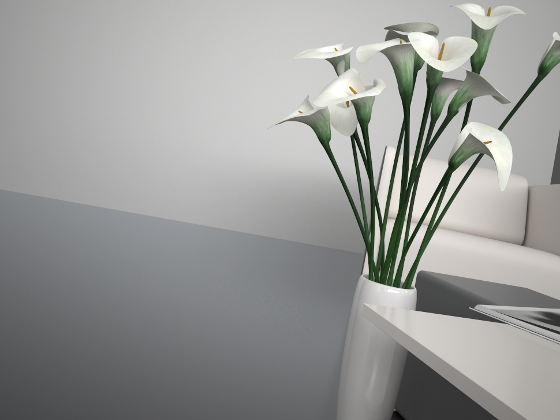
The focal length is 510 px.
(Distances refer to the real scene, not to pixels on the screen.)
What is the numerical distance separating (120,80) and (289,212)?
153 centimetres

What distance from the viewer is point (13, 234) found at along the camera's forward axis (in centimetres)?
212

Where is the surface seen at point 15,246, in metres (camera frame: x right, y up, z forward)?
(-1.00, -0.13, 1.94)

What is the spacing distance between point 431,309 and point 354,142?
16.4 inches

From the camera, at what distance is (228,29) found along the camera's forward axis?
11.7 feet

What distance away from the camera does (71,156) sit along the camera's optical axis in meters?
3.43

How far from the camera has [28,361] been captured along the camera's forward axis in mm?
1049

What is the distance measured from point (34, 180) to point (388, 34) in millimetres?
3112

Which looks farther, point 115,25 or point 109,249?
point 115,25

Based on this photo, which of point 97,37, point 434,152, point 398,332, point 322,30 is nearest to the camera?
point 398,332

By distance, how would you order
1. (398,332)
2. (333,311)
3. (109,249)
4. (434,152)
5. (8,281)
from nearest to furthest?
(398,332)
(8,281)
(333,311)
(109,249)
(434,152)

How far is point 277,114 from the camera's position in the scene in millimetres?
3706

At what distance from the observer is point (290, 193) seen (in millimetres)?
3796

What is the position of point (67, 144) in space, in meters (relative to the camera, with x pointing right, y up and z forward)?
(-1.44, 0.44, 3.41)

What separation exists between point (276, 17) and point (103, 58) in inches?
50.1

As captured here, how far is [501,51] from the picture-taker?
4.07 m

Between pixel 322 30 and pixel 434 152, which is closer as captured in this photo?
pixel 322 30

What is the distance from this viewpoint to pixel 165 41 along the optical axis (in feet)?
11.4

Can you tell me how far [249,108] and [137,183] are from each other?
37.6 inches

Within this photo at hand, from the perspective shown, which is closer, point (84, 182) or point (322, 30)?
point (84, 182)

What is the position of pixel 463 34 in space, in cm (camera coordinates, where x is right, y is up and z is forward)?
(148, 141, 397)

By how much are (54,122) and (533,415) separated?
349 centimetres

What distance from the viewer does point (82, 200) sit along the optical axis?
3475 millimetres
